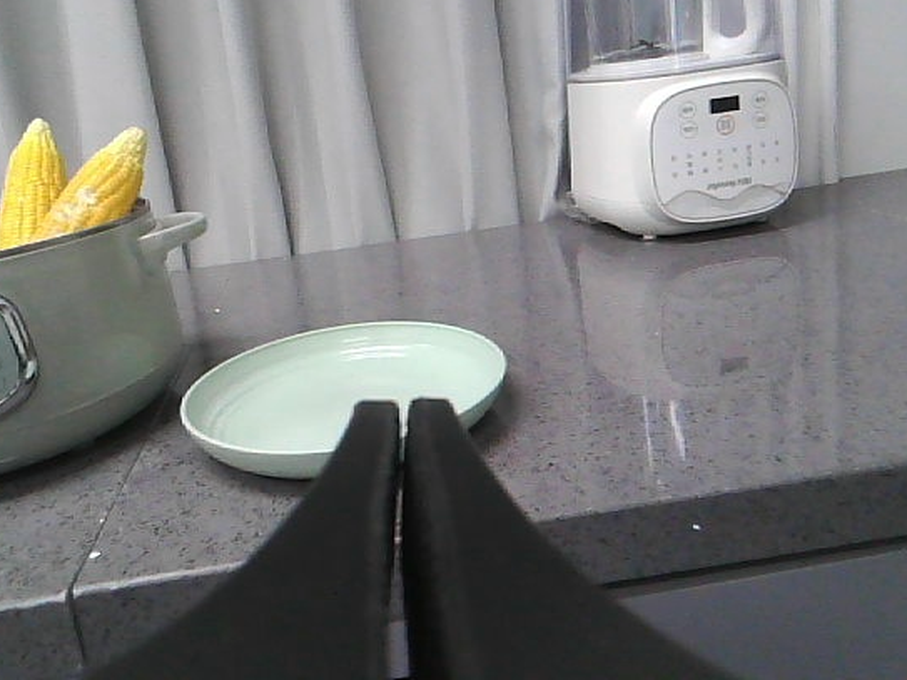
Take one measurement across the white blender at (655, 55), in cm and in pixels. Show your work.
Physical span ≈ 22.3 cm
Edges: (567, 59), (779, 51)
Apparent span = sqrt((779 - 567)^2 + (59 - 51)^2) = 212 px
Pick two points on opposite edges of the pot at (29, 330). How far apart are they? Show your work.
Physical span ≈ 12.1 cm
Edges: (7, 252), (65, 451)
Apparent span = sqrt((65 - 7)^2 + (451 - 252)^2) = 207 px
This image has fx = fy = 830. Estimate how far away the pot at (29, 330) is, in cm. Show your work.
Depth = focal length * physical span / apparent span = 830 * 12.1 / 207 = 48.5 cm
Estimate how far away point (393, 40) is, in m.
0.959
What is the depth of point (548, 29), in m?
0.956
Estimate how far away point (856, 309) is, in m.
0.591
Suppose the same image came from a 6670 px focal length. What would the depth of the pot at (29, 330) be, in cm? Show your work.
Depth = focal length * physical span / apparent span = 6670 * 12.1 / 207 = 389.9 cm
